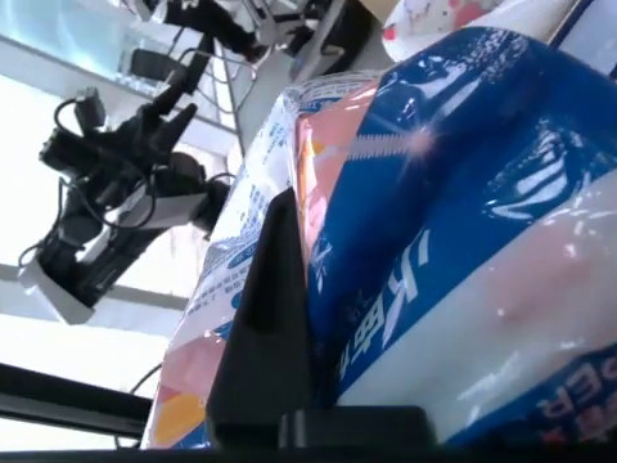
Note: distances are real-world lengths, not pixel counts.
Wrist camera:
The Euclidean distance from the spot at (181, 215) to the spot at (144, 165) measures 87 mm.
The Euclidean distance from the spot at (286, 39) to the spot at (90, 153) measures 1859 mm.
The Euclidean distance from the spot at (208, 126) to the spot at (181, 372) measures 3100 mm.
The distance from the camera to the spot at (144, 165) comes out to 555 mm.
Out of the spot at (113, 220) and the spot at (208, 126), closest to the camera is the spot at (113, 220).
